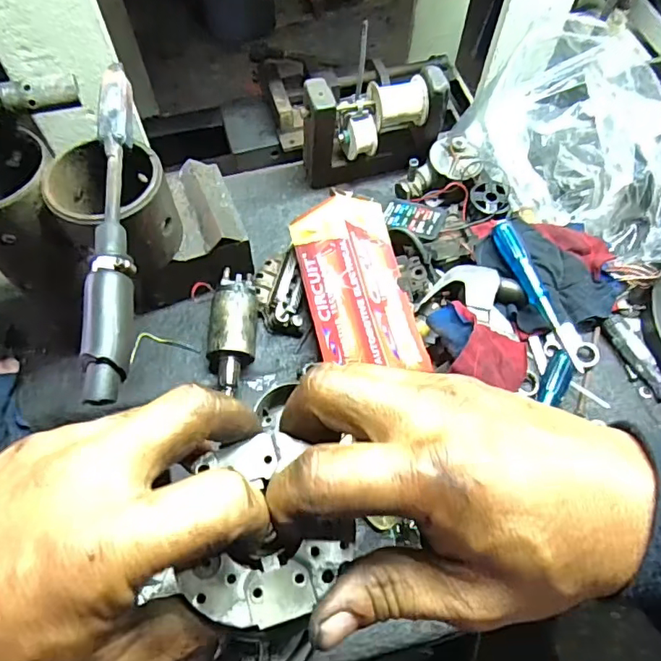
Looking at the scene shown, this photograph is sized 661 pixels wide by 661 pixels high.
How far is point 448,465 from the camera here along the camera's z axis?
16.7 cm

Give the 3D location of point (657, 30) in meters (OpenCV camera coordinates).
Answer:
(0.701, -0.642, 1.125)

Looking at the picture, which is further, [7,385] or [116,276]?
[7,385]

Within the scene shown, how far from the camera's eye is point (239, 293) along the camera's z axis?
0.56 meters

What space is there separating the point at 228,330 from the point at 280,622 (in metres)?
0.38

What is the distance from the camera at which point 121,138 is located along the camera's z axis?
0.40 m

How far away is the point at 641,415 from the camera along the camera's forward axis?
55.9 centimetres

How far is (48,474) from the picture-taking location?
0.17 m

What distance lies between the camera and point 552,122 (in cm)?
65.6

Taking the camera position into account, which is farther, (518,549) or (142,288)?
(142,288)

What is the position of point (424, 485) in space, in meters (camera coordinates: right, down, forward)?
(0.030, 0.050, 0.168)

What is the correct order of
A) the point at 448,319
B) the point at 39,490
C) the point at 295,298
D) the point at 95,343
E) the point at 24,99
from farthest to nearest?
the point at 295,298
the point at 448,319
the point at 24,99
the point at 95,343
the point at 39,490

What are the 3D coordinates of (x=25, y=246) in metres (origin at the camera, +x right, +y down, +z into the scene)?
(-0.253, -0.069, 0.437)

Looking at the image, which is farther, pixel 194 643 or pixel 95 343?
pixel 95 343

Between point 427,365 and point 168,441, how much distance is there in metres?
0.38

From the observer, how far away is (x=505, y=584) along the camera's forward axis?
0.574ft

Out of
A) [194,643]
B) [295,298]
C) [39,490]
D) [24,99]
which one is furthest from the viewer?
[295,298]

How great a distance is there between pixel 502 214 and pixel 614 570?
525 millimetres

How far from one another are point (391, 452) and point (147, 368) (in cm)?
45.8

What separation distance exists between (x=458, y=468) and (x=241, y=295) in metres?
0.43

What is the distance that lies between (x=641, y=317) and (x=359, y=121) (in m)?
0.40

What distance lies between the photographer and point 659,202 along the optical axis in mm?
582

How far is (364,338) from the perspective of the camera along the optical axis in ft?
1.67
